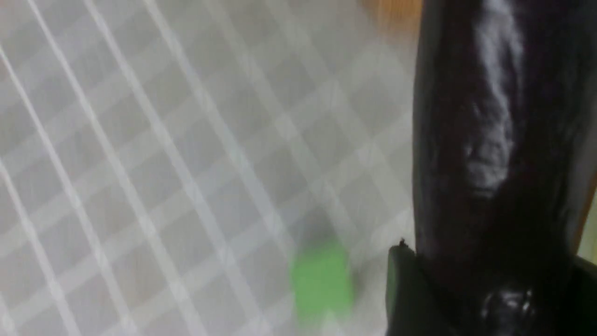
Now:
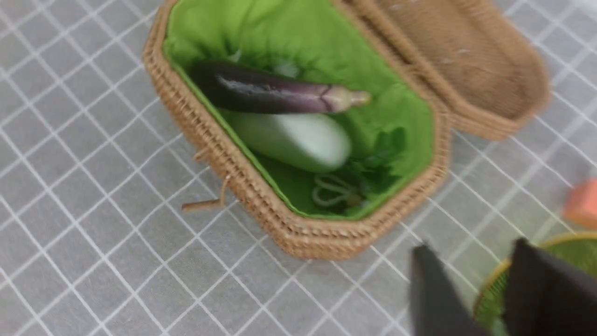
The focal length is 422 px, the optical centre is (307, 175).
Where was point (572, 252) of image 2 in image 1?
out of view
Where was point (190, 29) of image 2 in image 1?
out of view
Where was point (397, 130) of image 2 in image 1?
out of view
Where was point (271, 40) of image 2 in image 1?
out of view
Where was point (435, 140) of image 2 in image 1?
out of view
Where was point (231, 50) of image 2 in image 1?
out of view
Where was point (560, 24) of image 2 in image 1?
out of view
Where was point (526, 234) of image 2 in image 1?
out of view
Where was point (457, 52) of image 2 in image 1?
out of view
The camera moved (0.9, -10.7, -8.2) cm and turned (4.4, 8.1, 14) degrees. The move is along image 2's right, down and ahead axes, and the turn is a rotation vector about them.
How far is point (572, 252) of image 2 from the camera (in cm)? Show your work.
Same point in image 1: out of view, so can't triangulate
Depth ≈ 40.7 cm
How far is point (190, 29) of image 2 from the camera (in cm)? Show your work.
Same point in image 1: out of view, so can't triangulate
Depth ≈ 38.4 cm
